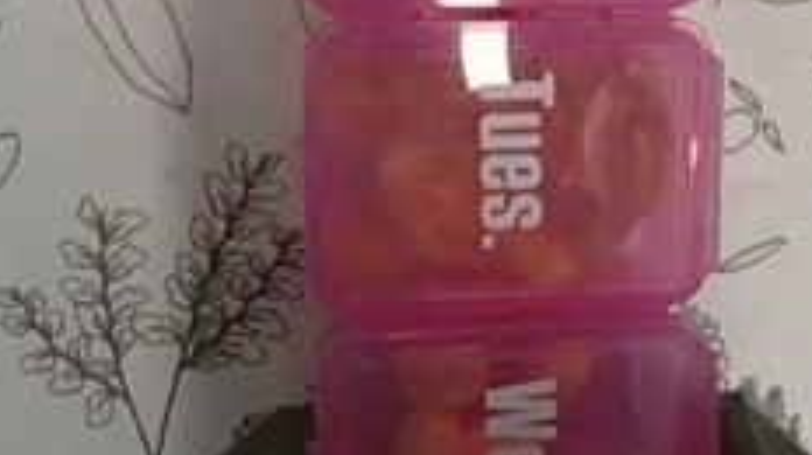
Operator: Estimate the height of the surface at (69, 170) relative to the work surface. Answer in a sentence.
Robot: Its height is 0.000 m.
